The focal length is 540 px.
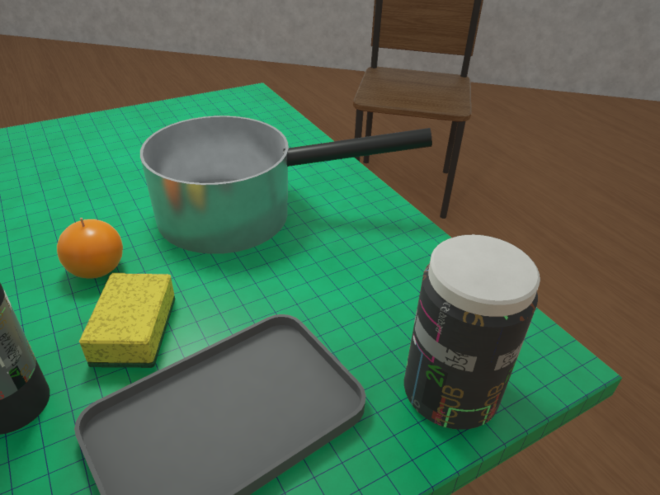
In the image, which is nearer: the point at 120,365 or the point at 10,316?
the point at 10,316

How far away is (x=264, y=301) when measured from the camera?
56.1 cm

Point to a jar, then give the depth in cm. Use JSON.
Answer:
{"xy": [469, 329], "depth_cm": 37.2}

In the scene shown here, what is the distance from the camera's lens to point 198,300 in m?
0.559

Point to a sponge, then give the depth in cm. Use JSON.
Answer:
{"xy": [129, 321], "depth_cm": 48.5}

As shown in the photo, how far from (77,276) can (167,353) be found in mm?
161

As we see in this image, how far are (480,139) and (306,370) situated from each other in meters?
2.548

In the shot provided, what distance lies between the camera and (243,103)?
3.144ft

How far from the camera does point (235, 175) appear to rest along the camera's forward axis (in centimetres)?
74.2

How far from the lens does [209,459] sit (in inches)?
16.42

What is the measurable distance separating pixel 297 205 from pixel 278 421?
0.327 meters

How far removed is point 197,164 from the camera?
28.30 inches

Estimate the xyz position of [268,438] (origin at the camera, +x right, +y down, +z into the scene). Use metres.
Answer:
(-0.050, 0.154, 0.433)

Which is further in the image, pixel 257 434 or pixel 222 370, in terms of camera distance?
pixel 222 370

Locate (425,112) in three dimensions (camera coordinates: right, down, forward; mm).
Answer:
(348, -493, 1957)

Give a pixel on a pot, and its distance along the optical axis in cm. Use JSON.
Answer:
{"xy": [233, 158], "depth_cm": 72.7}

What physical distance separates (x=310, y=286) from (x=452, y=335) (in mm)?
228

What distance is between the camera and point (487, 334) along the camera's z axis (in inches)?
14.61

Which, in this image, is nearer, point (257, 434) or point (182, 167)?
point (257, 434)

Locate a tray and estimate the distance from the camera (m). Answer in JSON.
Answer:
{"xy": [222, 416], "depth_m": 0.448}

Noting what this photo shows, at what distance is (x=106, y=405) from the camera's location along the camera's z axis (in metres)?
0.447
